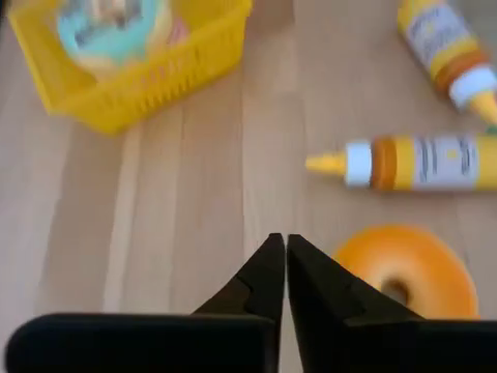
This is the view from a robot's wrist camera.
Input: Of the two objects the orange doughnut at (395, 255) and the yellow candy-colour bottle at (438, 35), which is at the greater distance from the gripper's fingertips?
Output: the yellow candy-colour bottle
Input: If someone slid the basket at (109, 103) over to the yellow candy-colour bottle at (438, 35), would it travel up or down in the frame?
Output: up
Input: Is the yellow candy-colour bottle at (438, 35) to the right of the basket at (109, 103) or to the left of it, in the image?
Output: right
